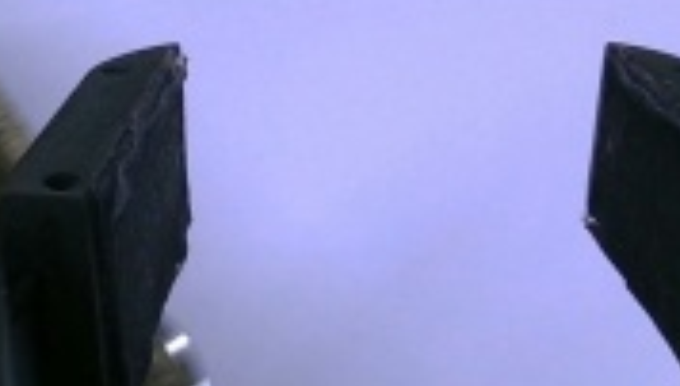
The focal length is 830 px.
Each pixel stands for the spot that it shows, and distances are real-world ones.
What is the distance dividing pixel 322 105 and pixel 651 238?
0.263 metres

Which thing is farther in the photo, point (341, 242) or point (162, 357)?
point (341, 242)

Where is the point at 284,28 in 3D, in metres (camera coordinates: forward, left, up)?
(0.377, 0.025, 0.076)

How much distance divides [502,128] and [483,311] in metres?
0.082

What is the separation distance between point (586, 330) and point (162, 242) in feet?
0.735

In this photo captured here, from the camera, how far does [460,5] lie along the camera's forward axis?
0.380 m

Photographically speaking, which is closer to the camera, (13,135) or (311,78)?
(13,135)

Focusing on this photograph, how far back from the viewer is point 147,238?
0.301 feet

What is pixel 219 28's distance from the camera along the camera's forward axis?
1.243ft

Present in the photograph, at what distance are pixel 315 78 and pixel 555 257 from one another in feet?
0.418

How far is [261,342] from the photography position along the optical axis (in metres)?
0.296

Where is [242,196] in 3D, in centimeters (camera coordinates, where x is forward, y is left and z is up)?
(32.9, 3.8, -0.1)

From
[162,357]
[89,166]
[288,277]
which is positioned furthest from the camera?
[288,277]

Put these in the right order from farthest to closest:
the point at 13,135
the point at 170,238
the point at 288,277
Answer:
the point at 288,277 > the point at 13,135 > the point at 170,238

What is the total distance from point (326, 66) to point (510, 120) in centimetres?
8.3

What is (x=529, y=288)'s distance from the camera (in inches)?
11.86

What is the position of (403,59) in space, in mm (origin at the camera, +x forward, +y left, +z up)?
(364, -28, 60)

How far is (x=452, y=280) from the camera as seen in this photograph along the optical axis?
30.5 cm

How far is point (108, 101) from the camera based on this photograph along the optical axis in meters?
0.092

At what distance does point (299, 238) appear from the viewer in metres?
0.317

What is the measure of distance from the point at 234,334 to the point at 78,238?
8.91 inches

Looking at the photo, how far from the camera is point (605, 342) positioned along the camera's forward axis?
0.950 feet

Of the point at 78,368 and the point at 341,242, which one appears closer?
the point at 78,368
